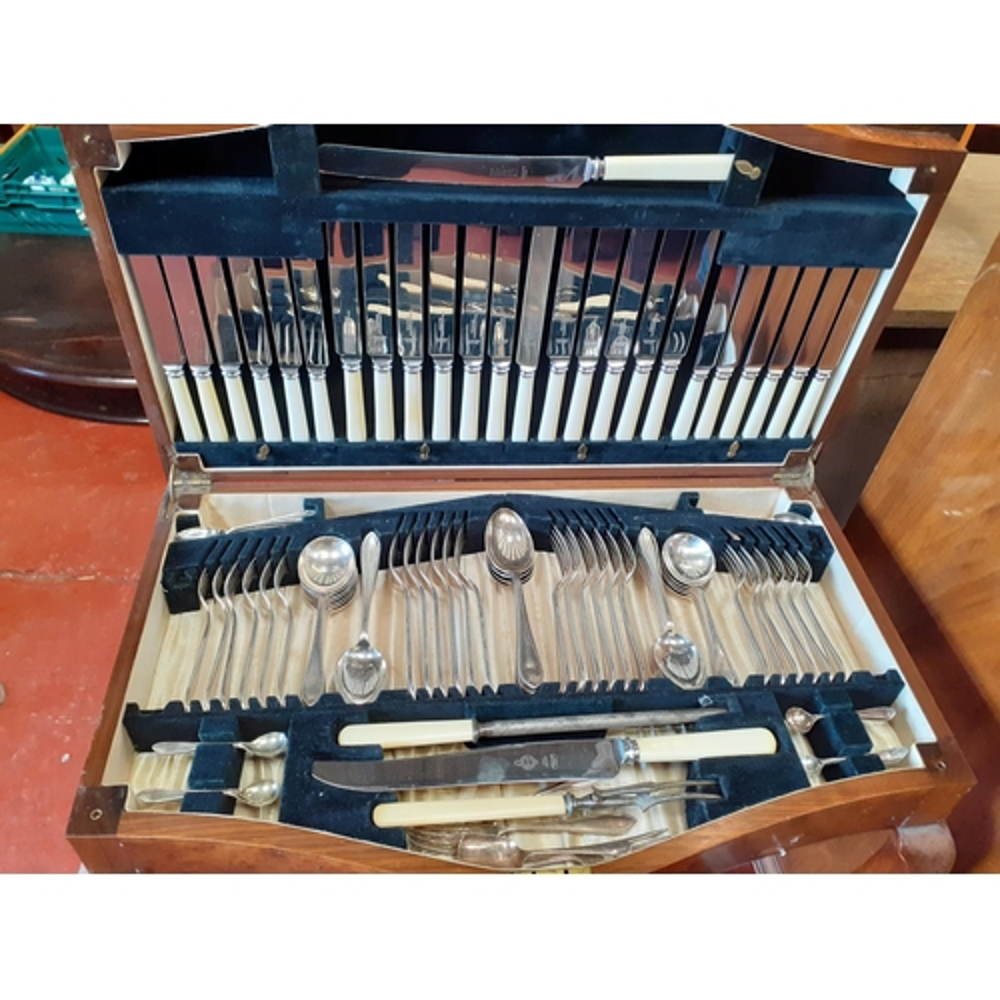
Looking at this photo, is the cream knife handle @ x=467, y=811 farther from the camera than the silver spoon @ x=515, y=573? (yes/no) No
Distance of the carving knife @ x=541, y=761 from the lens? 84 centimeters
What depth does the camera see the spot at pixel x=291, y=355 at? 92 centimeters
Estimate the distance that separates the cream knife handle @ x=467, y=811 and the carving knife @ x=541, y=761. 6 centimeters
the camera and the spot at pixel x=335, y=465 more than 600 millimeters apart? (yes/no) Yes
